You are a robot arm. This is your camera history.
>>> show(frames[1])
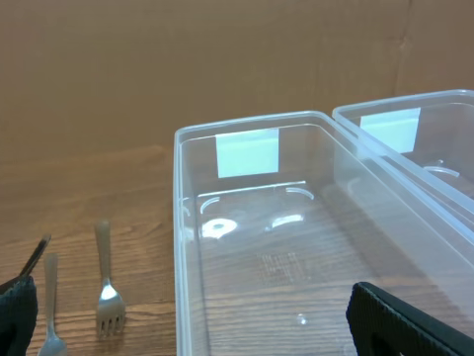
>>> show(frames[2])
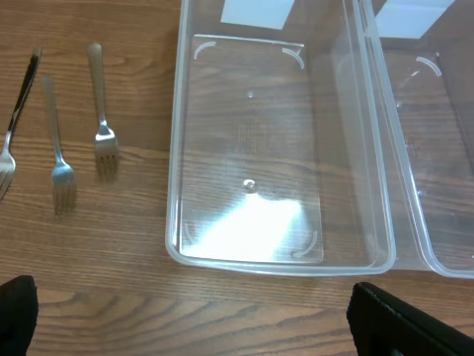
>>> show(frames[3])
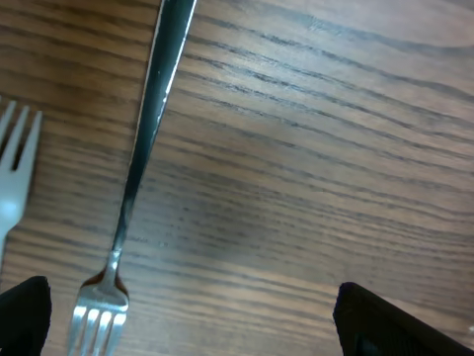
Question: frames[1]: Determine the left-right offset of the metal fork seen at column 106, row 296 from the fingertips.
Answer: left 8.3 centimetres

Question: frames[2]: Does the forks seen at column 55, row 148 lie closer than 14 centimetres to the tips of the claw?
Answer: no

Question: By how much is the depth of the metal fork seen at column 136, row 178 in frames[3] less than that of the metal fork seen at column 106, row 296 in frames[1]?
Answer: 17.4 centimetres

